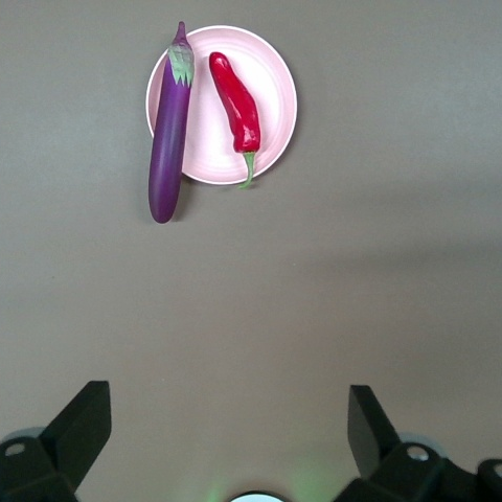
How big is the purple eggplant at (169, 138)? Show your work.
Real size: about 25.2 cm
Endpoints: (159, 221), (184, 22)
Apparent size = sqrt((184 - 159)^2 + (221 - 22)^2) = 201 px
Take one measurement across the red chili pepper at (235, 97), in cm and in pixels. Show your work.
Real size: about 14.7 cm
Endpoints: (225, 56), (254, 169)
Apparent size = sqrt((254 - 225)^2 + (169 - 56)^2) = 117 px
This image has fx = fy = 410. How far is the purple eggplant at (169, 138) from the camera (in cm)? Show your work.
Depth = focal length * real size / apparent size = 410 * 25.2 / 201 = 51.4 cm
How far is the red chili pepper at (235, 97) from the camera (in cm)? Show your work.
Depth = focal length * real size / apparent size = 410 * 14.7 / 117 = 51.5 cm
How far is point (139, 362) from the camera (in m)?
0.65
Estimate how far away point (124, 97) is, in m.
0.56
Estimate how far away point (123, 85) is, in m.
0.55
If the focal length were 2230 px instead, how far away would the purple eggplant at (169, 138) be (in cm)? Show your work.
Depth = focal length * real size / apparent size = 2230 * 25.2 / 201 = 279.6 cm
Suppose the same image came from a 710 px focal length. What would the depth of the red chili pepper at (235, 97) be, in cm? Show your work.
Depth = focal length * real size / apparent size = 710 * 14.7 / 117 = 89.2 cm
